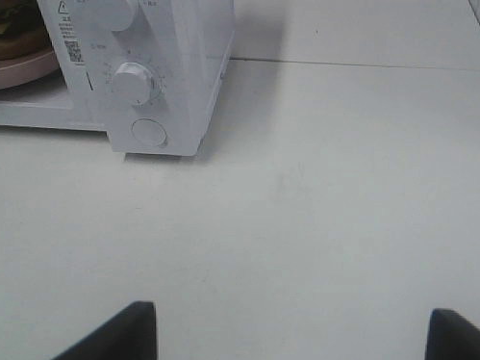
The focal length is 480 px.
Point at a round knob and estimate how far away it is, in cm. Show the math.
Pixel: (134, 84)
Endpoints: (123, 98), (145, 67)
Size in the image = sqrt((145 - 123)^2 + (98 - 67)^2) = 38 px
Real size ≈ 3.6 cm
Distance from the camera = focal length * real size / size in the image = 480 * 3.6 / 38 = 45.5 cm
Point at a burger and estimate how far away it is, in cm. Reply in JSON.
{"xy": [18, 33], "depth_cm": 56.7}
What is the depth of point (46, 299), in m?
0.41
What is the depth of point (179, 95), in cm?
47.4
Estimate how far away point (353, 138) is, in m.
0.58
